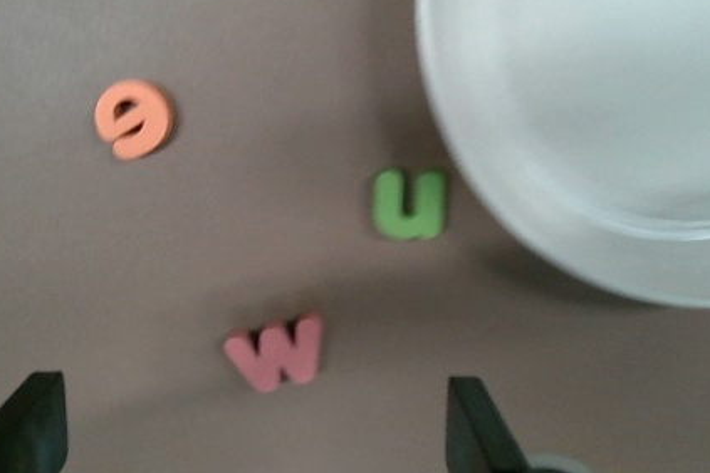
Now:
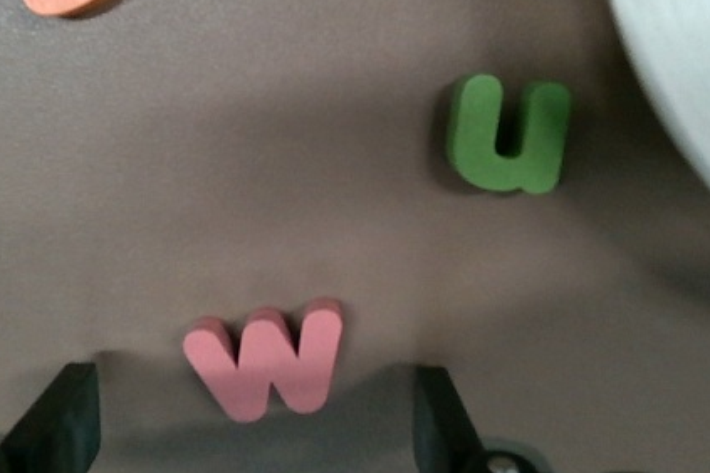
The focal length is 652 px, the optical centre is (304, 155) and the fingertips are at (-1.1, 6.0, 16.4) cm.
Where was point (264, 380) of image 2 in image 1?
[276, 365]
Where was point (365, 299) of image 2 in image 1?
[333, 310]
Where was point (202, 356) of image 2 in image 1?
[236, 354]
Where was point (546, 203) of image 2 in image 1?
[435, 242]
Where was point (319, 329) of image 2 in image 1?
[307, 331]
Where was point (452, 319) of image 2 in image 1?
[387, 319]
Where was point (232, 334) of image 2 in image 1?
[253, 337]
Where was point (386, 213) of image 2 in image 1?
[341, 257]
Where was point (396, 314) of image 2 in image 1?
[353, 318]
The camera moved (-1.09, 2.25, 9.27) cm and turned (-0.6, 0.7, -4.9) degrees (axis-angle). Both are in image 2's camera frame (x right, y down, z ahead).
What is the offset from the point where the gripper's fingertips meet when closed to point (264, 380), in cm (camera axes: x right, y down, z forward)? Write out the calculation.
Same point in image 1: (276, 365)
Lens distortion: small
With the camera's turn undone = (276, 365) rotated by (0.6, -0.7, 4.9) degrees = (251, 354)
Disparity in y = 354 − 380 = -26 px
Pixels from centre = 354 − 155 = 199 px
Depth = (focal length × move down − pixels from centre × move ahead) ÷ disparity = (652 × 2.25 − 199 × 9.27) ÷ (-26) = (1467 − 1844.73) ÷ (-26) = -377.73 ÷ (-26) = 14.5 cm
Right of the camera = (x − centre x) × depth ÷ focal length = (264 − 304) × 14.5 ÷ 652 = -0.9 cm
Down from the camera = (y − centre y) × depth ÷ focal length = (380 − 155) × 14.5 ÷ 652 = 5.0 cm
Offset = (right, down, depth) − fingertips = (-0.9, 5.0, 14.5) − (-1.1, 6.0, 16.4) = (0.2, -1.0, -1.9) cm
Between the fingers? maybe
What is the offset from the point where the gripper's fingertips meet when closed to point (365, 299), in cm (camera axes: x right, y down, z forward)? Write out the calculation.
Same point in image 1: (333, 310)
Lens distortion: small
With the camera's turn undone = (333, 310) rotated by (0.6, -0.7, 4.9) degrees = (312, 304)
Disparity in x = 312 − 365 = -53 px
Pixels from centre = 312 − 304 = 8 px
Depth = (focal length × move right − pixels from centre × move ahead) ÷ disparity = (652 × (-1.09) − 8 × 9.27) ÷ (-53) = (-710.68 − 74.16) ÷ (-53) = -784.84 ÷ (-53) = 14.8 cm
Right of the camera = (x − centre x) × depth ÷ focal length = (365 − 304) × 14.8 ÷ 652 = 1.4 cm
Down from the camera = (y − centre y) × depth ÷ focal length = (299 − 155) × 14.8 ÷ 652 = 3.3 cm
Offset = (right, down, depth) − fingertips = (1.4, 3.3, 14.8) − (-1.1, 6.0, 16.4) = (2.5, -2.7, -1.6) cm
Between the fingers? no
